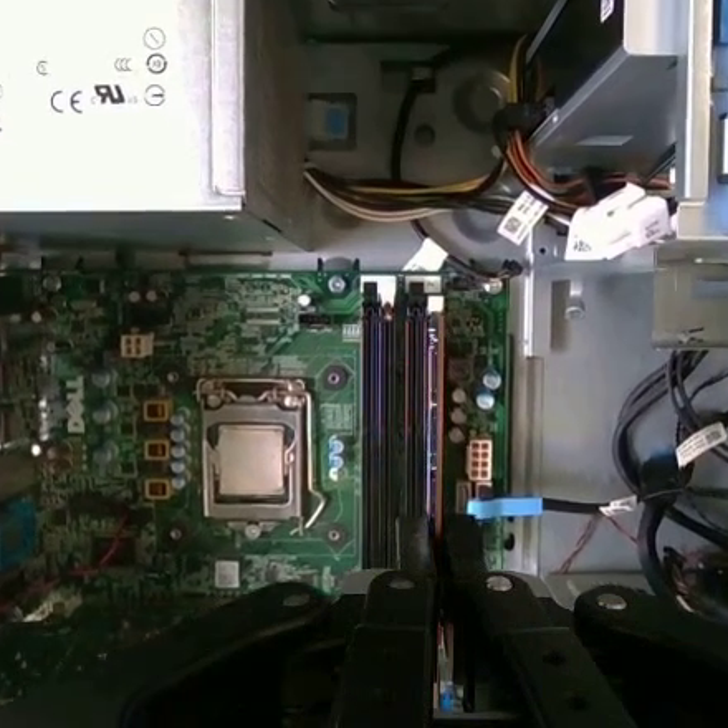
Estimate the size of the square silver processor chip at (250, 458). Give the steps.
Real size ≈ 3.3 cm
Opposite edges: (250, 426), (250, 497)
Size in the image = 497 - 426 = 71 px
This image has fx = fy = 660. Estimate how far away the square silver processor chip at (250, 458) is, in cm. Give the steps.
Distance from the camera = focal length × real size / size in the image = 660 × 3.3 / 71 = 30.7 cm
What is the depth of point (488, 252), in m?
0.313
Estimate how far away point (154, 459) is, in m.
0.301
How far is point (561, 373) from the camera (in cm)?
32.3
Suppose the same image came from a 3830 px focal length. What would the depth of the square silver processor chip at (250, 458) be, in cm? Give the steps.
Distance from the camera = focal length × real size / size in the image = 3830 × 3.3 / 71 = 178.0 cm
